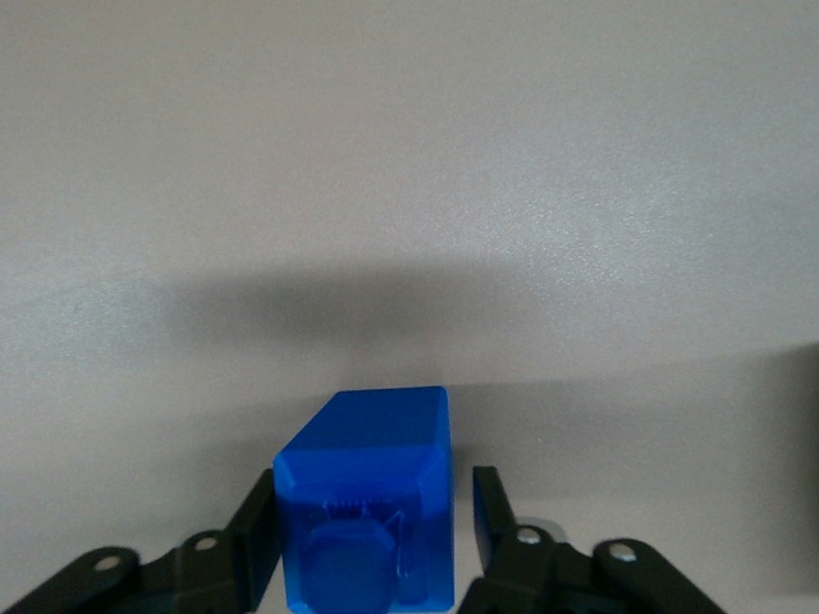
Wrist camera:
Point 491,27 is 0.0cm above the tabletop.
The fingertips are 4.3cm off the tabletop.
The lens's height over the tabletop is 19.4cm.
